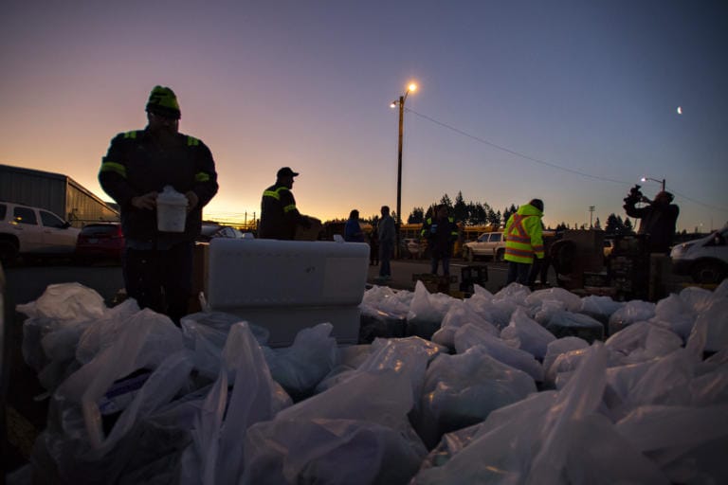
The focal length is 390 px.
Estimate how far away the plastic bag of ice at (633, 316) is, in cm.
254.5
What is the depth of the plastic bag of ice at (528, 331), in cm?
187.9
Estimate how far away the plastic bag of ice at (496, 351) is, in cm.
154.2
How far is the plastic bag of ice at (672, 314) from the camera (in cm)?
222.9
